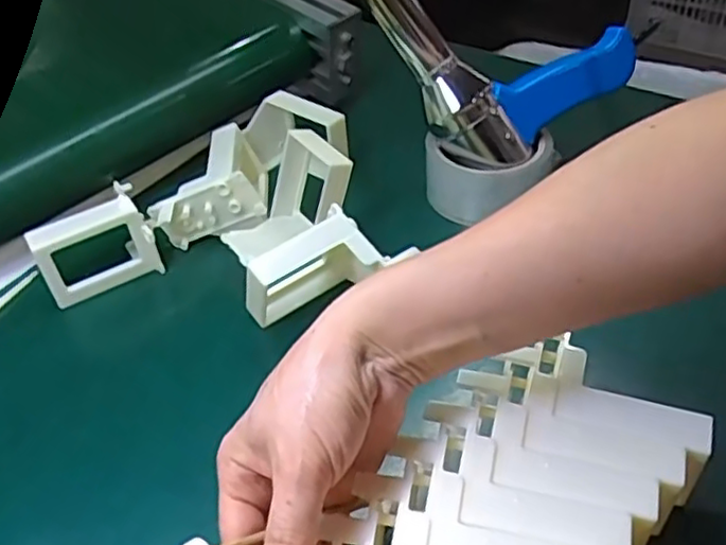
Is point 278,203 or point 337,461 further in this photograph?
point 278,203

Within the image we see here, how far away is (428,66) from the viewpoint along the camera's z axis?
1.703 ft

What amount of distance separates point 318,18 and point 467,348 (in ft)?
1.36

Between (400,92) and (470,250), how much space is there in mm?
402

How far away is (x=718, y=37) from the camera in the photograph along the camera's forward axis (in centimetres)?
169.9

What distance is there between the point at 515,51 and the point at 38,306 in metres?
0.85

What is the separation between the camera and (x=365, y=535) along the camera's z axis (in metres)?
0.30

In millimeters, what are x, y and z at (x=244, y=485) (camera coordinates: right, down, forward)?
(-50, 90, 303)

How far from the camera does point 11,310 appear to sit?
496mm

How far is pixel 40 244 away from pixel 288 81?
300 millimetres

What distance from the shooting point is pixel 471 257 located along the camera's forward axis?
11.83 inches

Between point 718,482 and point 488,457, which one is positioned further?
point 718,482

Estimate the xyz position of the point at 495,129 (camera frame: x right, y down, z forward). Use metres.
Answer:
(0.097, -0.104, 0.521)

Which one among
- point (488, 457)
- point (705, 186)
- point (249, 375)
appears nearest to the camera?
point (705, 186)

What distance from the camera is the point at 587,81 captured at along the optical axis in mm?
527

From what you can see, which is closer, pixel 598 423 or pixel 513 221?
pixel 513 221

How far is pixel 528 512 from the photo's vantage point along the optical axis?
1.006ft

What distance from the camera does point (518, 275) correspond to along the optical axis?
293mm

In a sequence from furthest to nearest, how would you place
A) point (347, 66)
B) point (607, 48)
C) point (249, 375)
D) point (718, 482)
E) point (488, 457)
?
point (347, 66)
point (607, 48)
point (249, 375)
point (718, 482)
point (488, 457)

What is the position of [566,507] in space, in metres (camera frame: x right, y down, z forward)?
(0.088, 0.101, 0.308)

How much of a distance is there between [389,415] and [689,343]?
232mm

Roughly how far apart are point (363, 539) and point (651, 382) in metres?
0.23

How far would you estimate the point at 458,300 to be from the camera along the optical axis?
300mm
